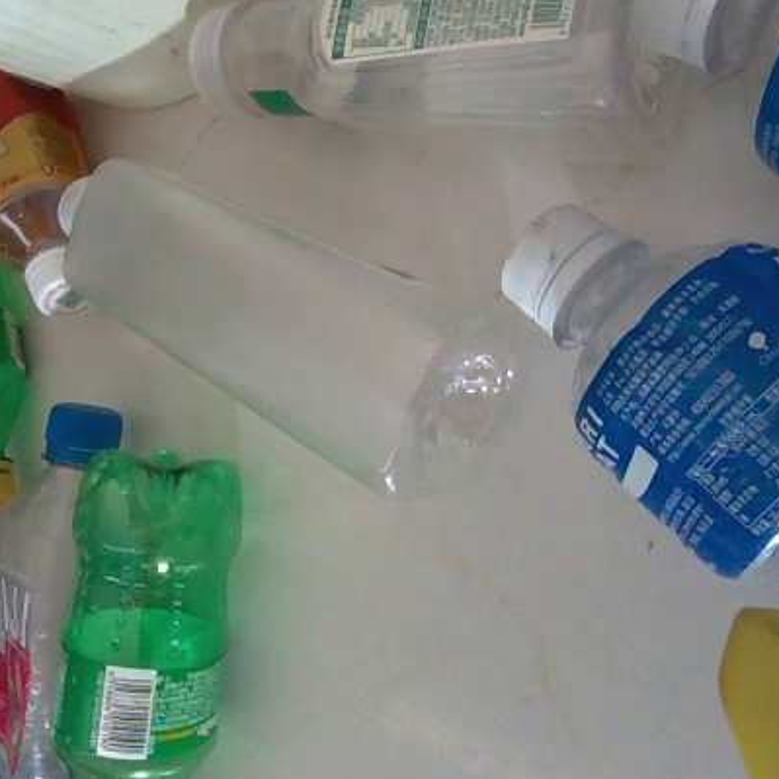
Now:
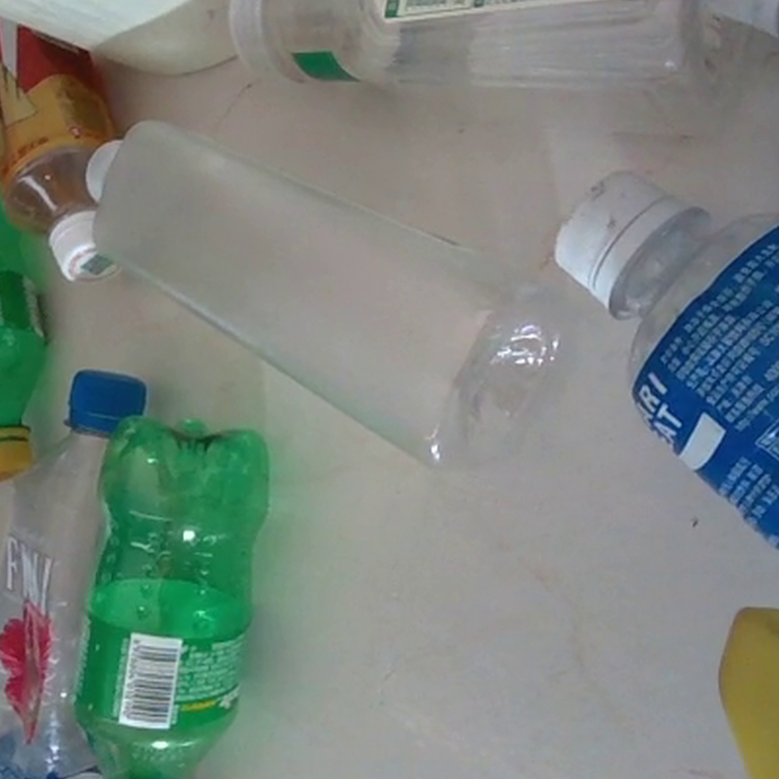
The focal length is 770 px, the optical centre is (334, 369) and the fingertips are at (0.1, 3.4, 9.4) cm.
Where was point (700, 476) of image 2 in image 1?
[642, 504]
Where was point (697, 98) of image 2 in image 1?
[637, 131]
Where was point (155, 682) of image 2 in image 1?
[131, 713]
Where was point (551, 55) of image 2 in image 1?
[491, 93]
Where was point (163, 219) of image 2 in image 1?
[128, 256]
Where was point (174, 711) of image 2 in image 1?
[151, 742]
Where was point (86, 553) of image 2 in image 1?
[64, 585]
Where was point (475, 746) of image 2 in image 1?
[448, 770]
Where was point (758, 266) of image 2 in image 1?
[683, 301]
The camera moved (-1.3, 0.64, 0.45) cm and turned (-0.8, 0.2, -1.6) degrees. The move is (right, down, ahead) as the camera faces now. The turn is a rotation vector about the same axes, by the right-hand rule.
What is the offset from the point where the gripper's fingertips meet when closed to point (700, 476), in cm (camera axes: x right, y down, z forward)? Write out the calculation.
Match in image 1: (642, 504)
Lens distortion: small
With the camera's turn undone = (642, 504) rotated by (0.8, -0.2, 1.6) degrees = (634, 501)
Parallax in x = 634 − 700 = -66 px
Pixels from centre = 634 − 334 = 300 px
Depth = (focal length × move right − pixels from centre × move ahead) ÷ parallax = (770 × (-1.3) − 300 × 0.45) ÷ (-66) = (-1001 − 135) ÷ (-66) = -1136 ÷ (-66) = 17.2 cm
Right of the camera = (x − centre x) × depth ÷ focal length = (700 − 334) × 17.2 ÷ 770 = 8.2 cm
Down from the camera = (y − centre y) × depth ÷ focal length = (476 − 369) × 17.2 ÷ 770 = 2.4 cm
From the fingertips = (right, down, depth) − fingertips = (8.2, 2.4, 17.2) − (0.1, 3.4, 9.4) = (8.1, -1.0, 7.8) cm
Between the fingers? no
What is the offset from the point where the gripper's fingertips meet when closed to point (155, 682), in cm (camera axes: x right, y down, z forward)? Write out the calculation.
Match in image 1: (131, 713)
Lens distortion: small
With the camera's turn undone = (131, 713) rotated by (0.8, -0.2, 1.6) degrees = (120, 695)
Parallax in x = 120 − 155 = -35 px
Pixels from centre = 120 − 334 = -214 px
Depth = (focal length × move right − pixels from centre × move ahead) ÷ parallax = (770 × (-1.3) − (-214) × 0.45) ÷ (-35) = (-1001 − (-96.3)) ÷ (-35) = -904.7 ÷ (-35) = 25.8 cm
Right of the camera = (x − centre x) × depth ÷ focal length = (155 − 334) × 25.8 ÷ 770 = -6.0 cm
Down from the camera = (y − centre y) × depth ÷ focal length = (682 − 369) × 25.8 ÷ 770 = 10.5 cm
From the fingertips = (right, down, depth) − fingertips = (-6.0, 10.5, 25.8) − (0.1, 3.4, 9.4) = (-6.1, 7.1, 16.4) cm
Between the fingers? no
